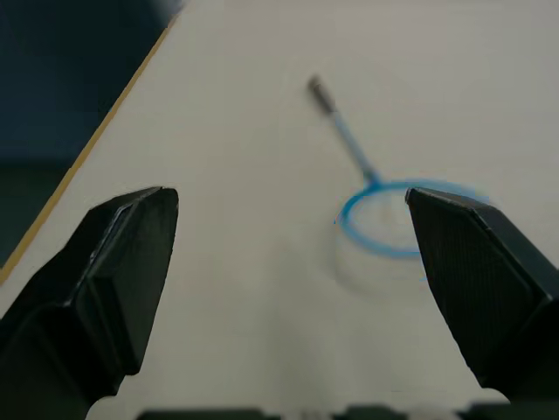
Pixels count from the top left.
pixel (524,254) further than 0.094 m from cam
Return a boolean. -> false
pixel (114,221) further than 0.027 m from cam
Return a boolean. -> true
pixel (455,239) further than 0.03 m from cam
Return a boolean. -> true
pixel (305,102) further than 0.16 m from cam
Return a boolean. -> true
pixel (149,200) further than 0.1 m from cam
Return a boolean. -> false
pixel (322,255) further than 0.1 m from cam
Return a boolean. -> true
